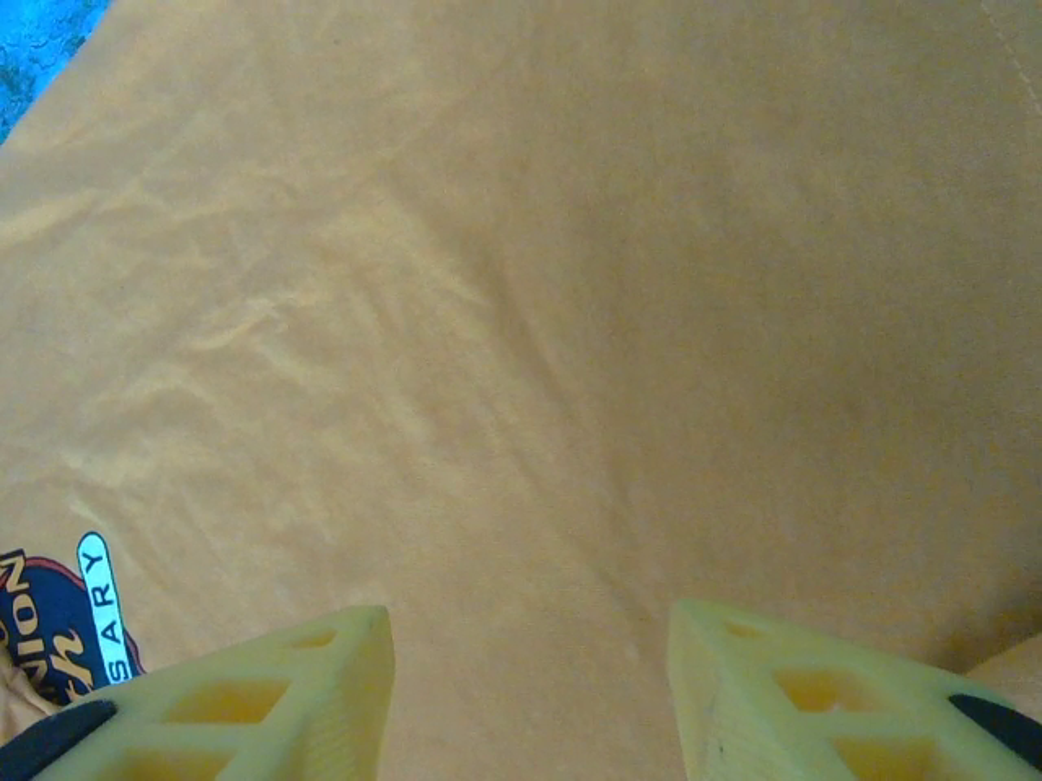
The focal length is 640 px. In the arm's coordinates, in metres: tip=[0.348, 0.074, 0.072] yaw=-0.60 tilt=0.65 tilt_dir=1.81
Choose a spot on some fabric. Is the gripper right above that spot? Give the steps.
Fabric: pixel (512, 324)
Going straight down, the gripper lands at: (652, 540)
Error right in the image ≈ -0.034 m
Error up in the image ≈ 0.051 m
Image right, in the arm's axes = (cos(yaw), sin(yaw)) = (cos(-0.60), sin(-0.60)) = (0.825, -0.565)
Image up, in the arm's axes = (-sin(yaw), cos(yaw)) = (0.565, 0.825)
Move = error right × image right + error up × image up = -0.034 × (0.825, -0.565) + 0.051 × (0.565, 0.825) = (0.001, 0.061) m
New position = tip + move = (0.348, 0.074) + (0.001, 0.061) = (0.349, 0.135) m
Distance to move = √(0.001² + 0.061²) = 0.061 m
Lined up (within 0.02 m)? 0.061 ≥ 0.02, so no
